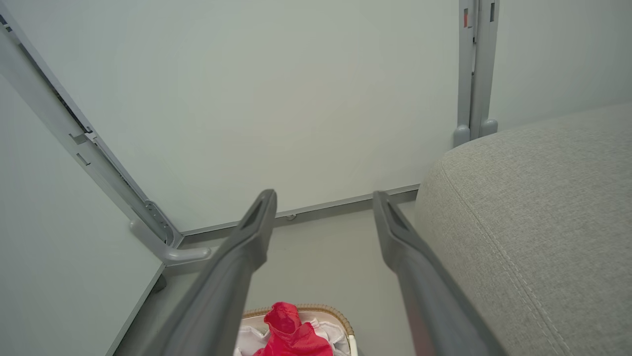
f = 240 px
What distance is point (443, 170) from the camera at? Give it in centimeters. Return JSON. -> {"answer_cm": 36.5}
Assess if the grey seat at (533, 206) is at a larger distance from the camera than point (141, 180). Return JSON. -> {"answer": false}
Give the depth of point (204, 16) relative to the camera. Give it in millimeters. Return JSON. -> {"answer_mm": 500}
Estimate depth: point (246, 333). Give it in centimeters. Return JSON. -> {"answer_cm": 45.8}
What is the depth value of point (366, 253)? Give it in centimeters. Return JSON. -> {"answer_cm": 66.4}
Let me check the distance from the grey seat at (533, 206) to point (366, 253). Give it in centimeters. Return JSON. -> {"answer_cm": 46.8}
